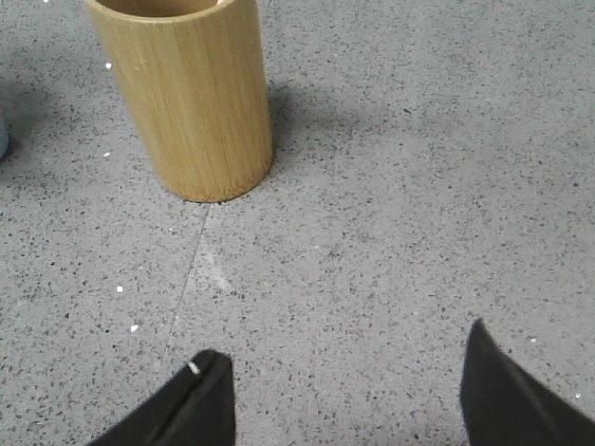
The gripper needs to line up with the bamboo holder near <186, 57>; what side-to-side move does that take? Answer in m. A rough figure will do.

Estimate: 0.07 meters left.

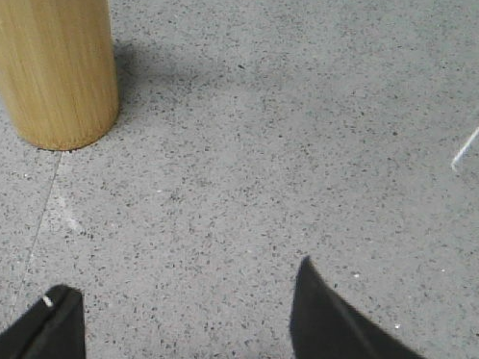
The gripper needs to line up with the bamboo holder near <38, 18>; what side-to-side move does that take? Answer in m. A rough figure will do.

Estimate: 0.07 meters left.

